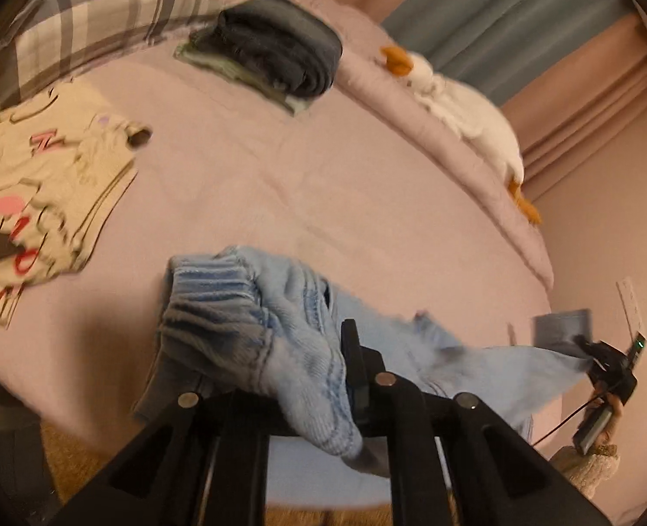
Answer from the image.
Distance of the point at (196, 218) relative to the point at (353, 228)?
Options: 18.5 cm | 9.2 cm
18.5 cm
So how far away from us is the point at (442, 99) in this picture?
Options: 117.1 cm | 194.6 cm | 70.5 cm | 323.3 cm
70.5 cm
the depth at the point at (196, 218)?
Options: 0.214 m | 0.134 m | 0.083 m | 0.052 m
0.214 m
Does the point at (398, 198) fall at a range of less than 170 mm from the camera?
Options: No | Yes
No
